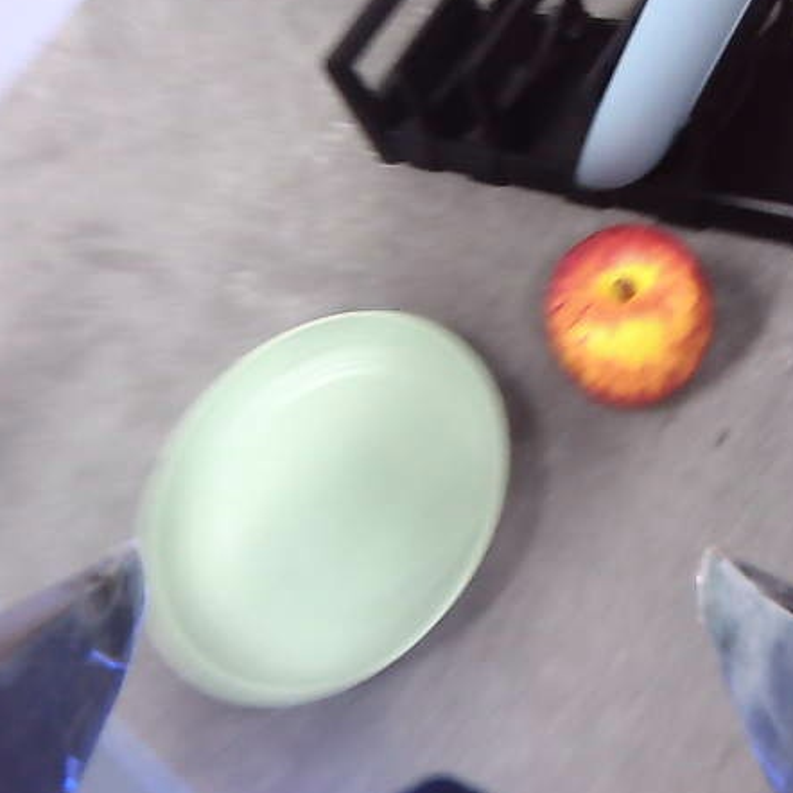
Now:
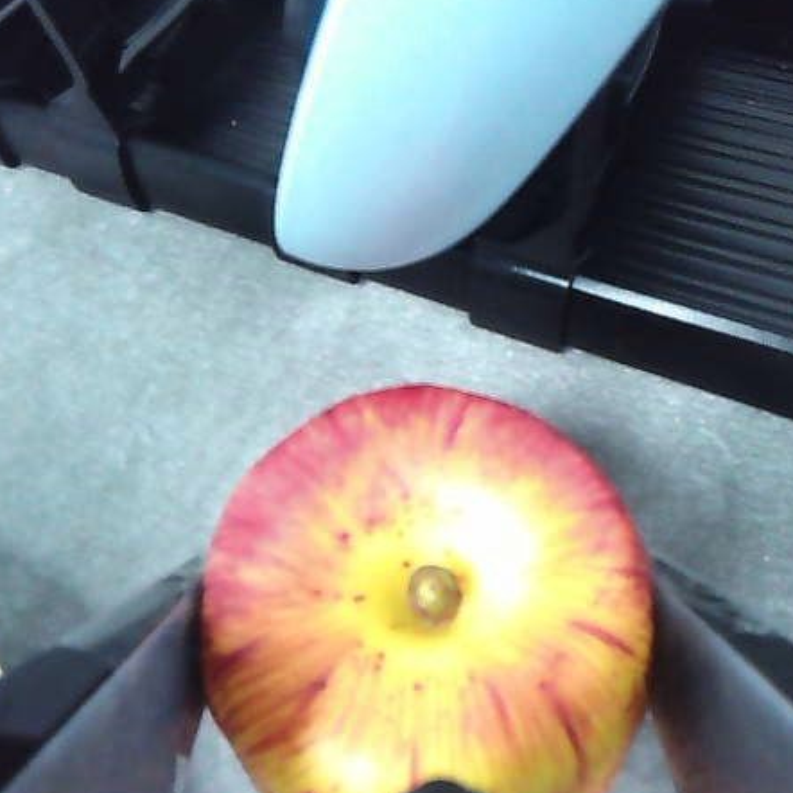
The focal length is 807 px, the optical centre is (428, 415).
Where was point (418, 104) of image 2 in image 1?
[621, 127]
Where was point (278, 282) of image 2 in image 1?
[566, 213]
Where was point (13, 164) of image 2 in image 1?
[438, 170]
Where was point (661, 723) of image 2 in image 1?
on the gripper
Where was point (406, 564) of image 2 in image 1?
[619, 275]
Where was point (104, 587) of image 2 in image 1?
[494, 340]
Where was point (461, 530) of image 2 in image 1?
[638, 264]
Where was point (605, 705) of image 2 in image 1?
[683, 310]
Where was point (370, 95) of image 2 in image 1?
[607, 126]
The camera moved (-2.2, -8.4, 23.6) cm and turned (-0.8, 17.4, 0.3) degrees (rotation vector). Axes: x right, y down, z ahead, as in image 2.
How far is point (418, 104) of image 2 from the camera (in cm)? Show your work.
Match in image 1: (621, 127)
Lens distortion: small
With the camera's turn undone = (621, 127) rotated by (0.8, -17.4, -0.3) degrees = (371, 121)
Disparity in x = 371 - 418 = -47 px
Pixels from centre = 371 - 428 = -57 px
Depth = (focal length · move right - pixels from centre · move ahead) / disparity = (807 · (-2.2) - (-57) · 23.6) / (-47) = (-1775.4 - (-1345.2)) / (-47) = -430.2 / (-47) = 9.2 cm
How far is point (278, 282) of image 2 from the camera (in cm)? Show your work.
Match in image 1: (566, 213)
Lens distortion: small
With the camera's turn undone = (566, 213) rotated by (0.8, -17.4, -0.3) degrees = (318, 202)
Disparity in y = 202 - 282 = -80 px
Pixels from centre = 202 - 415 = -213 px
Depth = (focal length · move down - pixels from centre · move ahead) / disparity = (807 · (-8.4) - (-213) · 23.6) / (-80) = (-6778.8 - (-5026.8)) / (-80) = -1752 / (-80) = 21.9 cm
